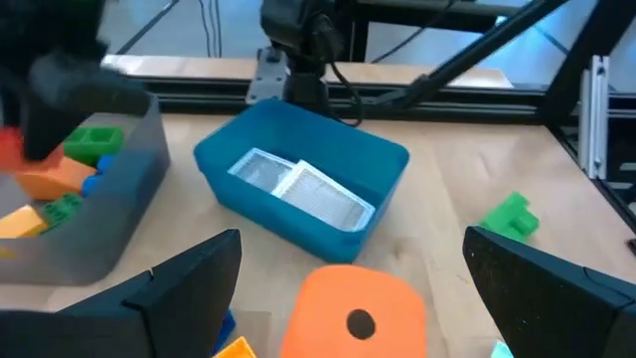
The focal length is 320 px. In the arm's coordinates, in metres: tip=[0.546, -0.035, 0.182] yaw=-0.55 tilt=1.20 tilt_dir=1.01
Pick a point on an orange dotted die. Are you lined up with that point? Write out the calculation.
Orange dotted die: pixel (355, 313)
Going straight down, the gripper lands at: (332, 352)
Offset right in the picture ≈ 0.014 m
Offset up in the picture ≈ 0.021 m
Picture right, in the arm's axes = (cos(yaw), sin(yaw)) = (cos(-0.55), sin(-0.55)) = (0.853, -0.523)
Picture up, in the arm's axes = (-sin(yaw), cos(yaw)) = (0.523, 0.853)
Move = offset right × picture right + offset up × picture up = 0.014 × (0.853, -0.523) + 0.021 × (0.523, 0.853) = (0.023, 0.011) m
Goal = tip + move = (0.546, -0.035) + (0.023, 0.011) = (0.569, -0.024) m
Length of the move = √(0.023² + 0.011²) = 0.025 m
Lined up (within 0.02 m)? 0.025 ≥ 0.02, so no
